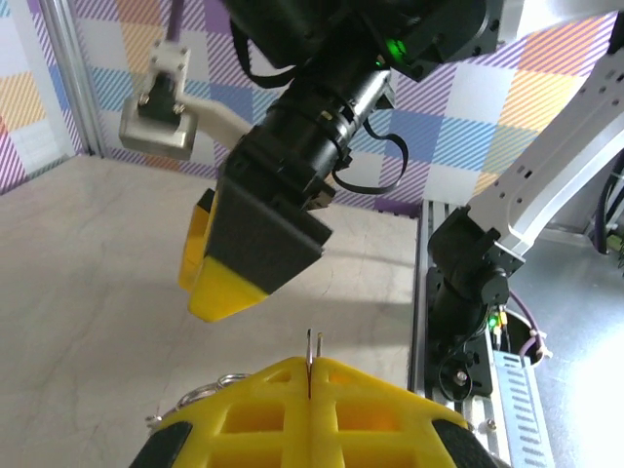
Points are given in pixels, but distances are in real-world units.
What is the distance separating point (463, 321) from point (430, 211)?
12.78 inches

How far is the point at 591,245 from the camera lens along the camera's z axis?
65.5 centimetres

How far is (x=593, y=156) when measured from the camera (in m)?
0.33

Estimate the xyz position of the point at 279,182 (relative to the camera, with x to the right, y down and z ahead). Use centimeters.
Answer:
(-1.3, -2.6, 18.7)

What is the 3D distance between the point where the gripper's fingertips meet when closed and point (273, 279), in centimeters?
8.9

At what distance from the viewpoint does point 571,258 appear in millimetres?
622

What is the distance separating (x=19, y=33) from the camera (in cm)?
67.3

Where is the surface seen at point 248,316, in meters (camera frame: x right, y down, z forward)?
(-0.073, 0.101, 0.478)

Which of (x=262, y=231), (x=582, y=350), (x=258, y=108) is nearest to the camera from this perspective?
(x=262, y=231)

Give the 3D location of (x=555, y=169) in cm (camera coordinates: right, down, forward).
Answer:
(22.2, -5.9, 33.9)

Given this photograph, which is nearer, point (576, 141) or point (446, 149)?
point (576, 141)

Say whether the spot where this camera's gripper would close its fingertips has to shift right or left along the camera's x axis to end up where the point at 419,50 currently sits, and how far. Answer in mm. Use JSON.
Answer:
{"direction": "right", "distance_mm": 68}

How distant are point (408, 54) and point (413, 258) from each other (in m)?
0.41

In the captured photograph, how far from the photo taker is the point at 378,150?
72.0cm

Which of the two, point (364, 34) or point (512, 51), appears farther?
point (512, 51)

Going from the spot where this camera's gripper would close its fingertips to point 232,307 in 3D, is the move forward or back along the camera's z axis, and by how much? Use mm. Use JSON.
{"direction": "forward", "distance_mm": 91}

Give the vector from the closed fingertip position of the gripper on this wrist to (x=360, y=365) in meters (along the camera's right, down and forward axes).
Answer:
(0.060, 0.111, 0.337)

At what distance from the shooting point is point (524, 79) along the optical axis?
0.60 meters

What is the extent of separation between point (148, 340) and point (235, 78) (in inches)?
19.88

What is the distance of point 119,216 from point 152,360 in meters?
0.31

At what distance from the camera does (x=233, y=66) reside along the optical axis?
70.7 centimetres

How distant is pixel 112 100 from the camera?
81.2cm

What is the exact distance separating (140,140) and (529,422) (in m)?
0.44

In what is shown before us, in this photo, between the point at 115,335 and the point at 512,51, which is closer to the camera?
the point at 115,335

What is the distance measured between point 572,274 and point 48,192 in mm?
891

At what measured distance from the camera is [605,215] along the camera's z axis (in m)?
0.63

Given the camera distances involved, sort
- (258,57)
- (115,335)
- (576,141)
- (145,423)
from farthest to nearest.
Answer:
(258,57)
(115,335)
(145,423)
(576,141)
